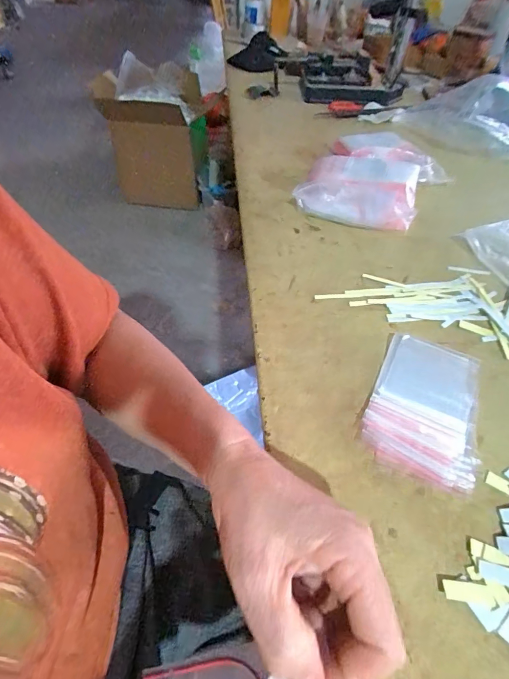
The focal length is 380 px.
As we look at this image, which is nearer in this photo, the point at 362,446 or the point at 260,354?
the point at 362,446

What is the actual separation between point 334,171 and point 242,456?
0.474m

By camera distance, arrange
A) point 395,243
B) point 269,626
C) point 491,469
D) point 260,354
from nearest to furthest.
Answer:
point 269,626 < point 491,469 < point 260,354 < point 395,243

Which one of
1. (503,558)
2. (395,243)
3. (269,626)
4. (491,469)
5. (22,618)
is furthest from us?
(395,243)

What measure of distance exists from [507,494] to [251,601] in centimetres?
21.3

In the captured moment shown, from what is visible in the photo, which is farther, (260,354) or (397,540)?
(260,354)

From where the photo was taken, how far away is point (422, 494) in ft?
0.890

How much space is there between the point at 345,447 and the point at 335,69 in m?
0.855

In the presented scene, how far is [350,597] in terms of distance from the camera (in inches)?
6.64

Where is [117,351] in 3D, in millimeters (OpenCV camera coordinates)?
(-114, 10, 315)

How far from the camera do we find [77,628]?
0.259m

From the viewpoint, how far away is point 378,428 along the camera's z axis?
30.2 cm

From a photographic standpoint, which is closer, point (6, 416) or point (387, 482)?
point (6, 416)

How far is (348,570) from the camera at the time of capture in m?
0.171

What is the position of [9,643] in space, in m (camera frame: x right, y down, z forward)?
(-0.131, 0.162, 0.202)

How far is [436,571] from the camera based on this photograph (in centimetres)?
24.0

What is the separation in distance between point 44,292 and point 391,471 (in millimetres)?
278

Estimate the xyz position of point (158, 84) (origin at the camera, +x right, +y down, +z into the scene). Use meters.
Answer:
(-0.416, -1.105, 1.641)

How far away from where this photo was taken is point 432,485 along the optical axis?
27.4cm

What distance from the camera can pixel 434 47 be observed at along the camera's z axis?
1000mm

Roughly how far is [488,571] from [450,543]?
24 mm

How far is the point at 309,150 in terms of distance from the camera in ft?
2.286

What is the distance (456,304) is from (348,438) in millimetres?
209
